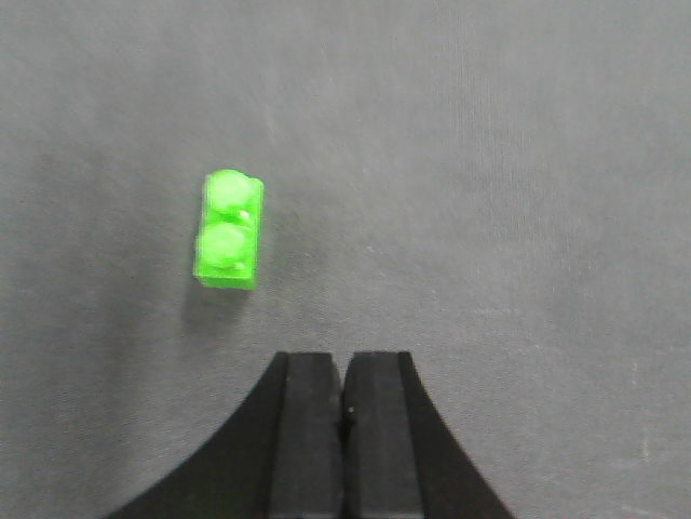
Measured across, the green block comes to 3.3 centimeters.
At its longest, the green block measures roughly 6.7 centimeters.
